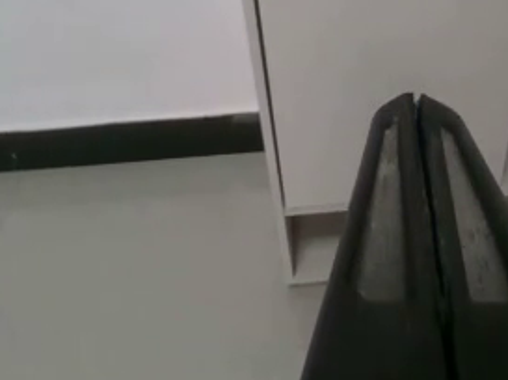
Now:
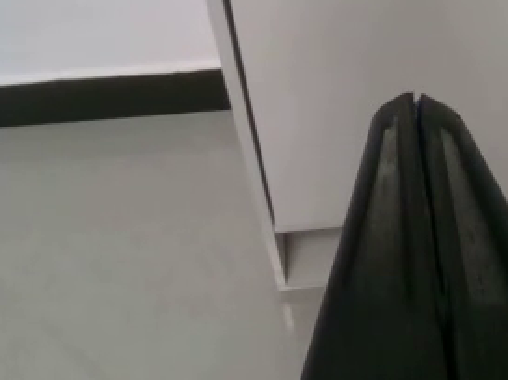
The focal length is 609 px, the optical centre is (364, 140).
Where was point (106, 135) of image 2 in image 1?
[145, 171]
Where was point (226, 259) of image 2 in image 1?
[245, 263]
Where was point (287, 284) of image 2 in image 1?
[297, 277]
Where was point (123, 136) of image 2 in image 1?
[158, 172]
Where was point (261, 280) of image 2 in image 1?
[274, 279]
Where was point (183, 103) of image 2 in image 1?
[209, 144]
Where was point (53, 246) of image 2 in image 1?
[99, 257]
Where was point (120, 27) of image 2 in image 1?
[163, 78]
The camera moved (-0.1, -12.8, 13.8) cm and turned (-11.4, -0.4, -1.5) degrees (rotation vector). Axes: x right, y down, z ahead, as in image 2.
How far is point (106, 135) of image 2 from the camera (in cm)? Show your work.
Match in image 1: (145, 171)
Lens distortion: small
Corrected for the turn = (145, 171) rotated by (11.4, 0.4, 1.5) degrees = (148, 43)
Parallax in y = 43 - 135 = -92 px
Pixels from centre = 43 - 140 = -97 px
Depth = (focal length × move down - pixels from centre × move ahead) / parallax = (609 × (-12.8) - (-97) × 13.8) / (-92) = (-7795.2 - (-1338.6)) / (-92) = -6456.6 / (-92) = 70.2 cm
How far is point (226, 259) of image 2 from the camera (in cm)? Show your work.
Match in image 1: (245, 263)
Lens distortion: small
Corrected for the turn = (245, 263) rotated by (11.4, 0.4, 1.5) degrees = (250, 137)
Parallax in y = 137 - 259 = -122 px
Pixels from centre = 137 - 140 = -3 px
Depth = (focal length × move down - pixels from centre × move ahead) / parallax = (609 × (-12.8) - (-3) × 13.8) / (-122) = (-7795.2 - (-41.4)) / (-122) = -7753.8 / (-122) = 63.6 cm
